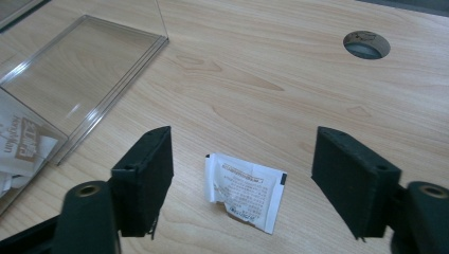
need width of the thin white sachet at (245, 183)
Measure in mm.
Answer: 59 millimetres
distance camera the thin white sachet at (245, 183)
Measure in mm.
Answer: 180 millimetres
